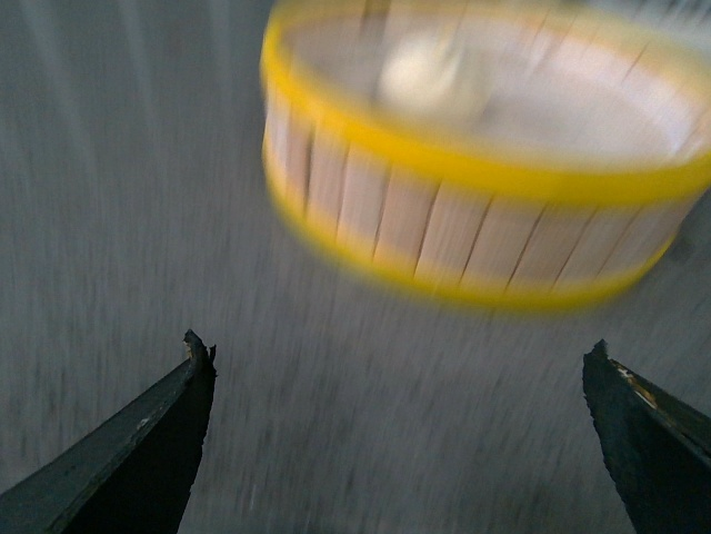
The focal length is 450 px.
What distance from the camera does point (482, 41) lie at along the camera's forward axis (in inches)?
11.68

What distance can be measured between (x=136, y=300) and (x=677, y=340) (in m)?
0.21

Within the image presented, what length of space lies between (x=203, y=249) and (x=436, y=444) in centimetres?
11.8

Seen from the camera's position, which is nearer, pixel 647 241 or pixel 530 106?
pixel 647 241

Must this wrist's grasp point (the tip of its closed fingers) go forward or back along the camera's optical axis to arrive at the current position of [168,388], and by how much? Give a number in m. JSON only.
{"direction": "back", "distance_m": 0.020}

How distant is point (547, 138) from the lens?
8.90 inches

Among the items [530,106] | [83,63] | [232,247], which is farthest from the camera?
[83,63]

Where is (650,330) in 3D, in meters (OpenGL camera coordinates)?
(0.121, -0.023, -0.180)

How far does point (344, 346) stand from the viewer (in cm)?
15.9

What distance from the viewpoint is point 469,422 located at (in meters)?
0.14

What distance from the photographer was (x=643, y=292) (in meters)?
0.20

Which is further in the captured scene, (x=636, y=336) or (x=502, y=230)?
(x=636, y=336)

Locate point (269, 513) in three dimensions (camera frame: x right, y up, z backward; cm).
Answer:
(-2.4, -6.6, -12.1)

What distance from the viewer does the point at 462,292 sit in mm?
173

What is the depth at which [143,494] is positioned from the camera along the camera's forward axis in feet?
0.24

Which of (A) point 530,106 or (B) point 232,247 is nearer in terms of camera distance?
(B) point 232,247

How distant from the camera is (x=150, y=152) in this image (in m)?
0.23

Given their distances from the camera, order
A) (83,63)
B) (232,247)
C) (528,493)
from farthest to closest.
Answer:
(83,63)
(232,247)
(528,493)

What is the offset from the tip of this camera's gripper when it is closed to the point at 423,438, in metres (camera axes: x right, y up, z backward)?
(0.013, -0.030, -0.037)

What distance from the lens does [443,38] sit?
29.6cm

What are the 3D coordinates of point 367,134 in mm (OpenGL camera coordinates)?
(4, 46, -147)

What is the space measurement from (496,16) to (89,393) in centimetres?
31.5

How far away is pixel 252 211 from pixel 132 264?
0.06m

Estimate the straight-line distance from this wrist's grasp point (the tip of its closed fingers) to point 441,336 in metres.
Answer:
0.07

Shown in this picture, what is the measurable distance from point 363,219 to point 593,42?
0.22m

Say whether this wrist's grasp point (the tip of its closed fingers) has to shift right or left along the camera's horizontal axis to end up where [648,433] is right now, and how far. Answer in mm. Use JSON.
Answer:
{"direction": "right", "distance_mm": 45}

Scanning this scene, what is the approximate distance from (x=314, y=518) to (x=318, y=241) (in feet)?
0.36
